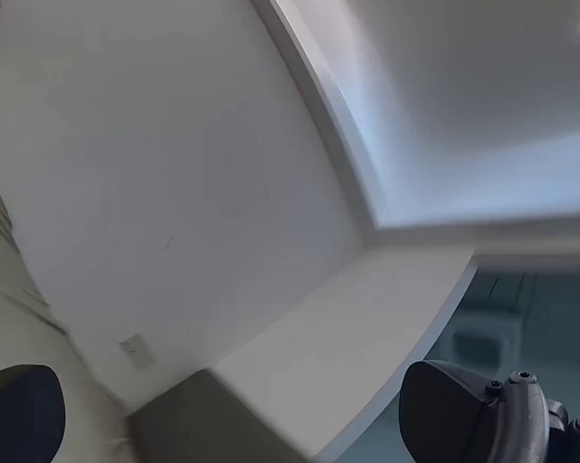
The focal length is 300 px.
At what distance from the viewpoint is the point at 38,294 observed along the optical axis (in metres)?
0.911

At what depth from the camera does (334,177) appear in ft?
6.556

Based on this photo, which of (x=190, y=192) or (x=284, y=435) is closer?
(x=284, y=435)

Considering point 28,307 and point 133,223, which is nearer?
point 28,307

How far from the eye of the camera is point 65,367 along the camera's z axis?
78.2 cm

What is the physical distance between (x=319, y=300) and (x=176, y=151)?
112.7 cm

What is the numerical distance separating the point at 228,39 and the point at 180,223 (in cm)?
119.2

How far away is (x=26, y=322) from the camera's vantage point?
2.150ft

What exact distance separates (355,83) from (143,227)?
65.42 inches

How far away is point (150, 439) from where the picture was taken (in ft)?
3.032

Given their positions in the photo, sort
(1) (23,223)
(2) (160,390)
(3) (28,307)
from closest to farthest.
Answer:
(3) (28,307) < (1) (23,223) < (2) (160,390)

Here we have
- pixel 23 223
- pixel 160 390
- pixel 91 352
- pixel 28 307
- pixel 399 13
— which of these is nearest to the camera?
pixel 28 307

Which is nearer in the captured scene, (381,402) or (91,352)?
(381,402)

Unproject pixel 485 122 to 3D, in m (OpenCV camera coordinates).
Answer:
(1.149, -0.593, 1.426)

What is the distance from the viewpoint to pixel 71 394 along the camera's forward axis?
68.3cm

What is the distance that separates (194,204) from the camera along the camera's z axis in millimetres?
1414

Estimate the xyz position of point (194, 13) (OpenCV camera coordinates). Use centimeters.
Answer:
(-53.3, -134.6, 144.0)

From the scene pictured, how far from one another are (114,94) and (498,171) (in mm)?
2123

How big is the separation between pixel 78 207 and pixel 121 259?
0.310 m

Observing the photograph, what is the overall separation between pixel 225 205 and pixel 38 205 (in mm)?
924

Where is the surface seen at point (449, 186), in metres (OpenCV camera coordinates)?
(1.044, -0.277, 1.778)

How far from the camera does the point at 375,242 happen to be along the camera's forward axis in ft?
6.748

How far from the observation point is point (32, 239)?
948 mm
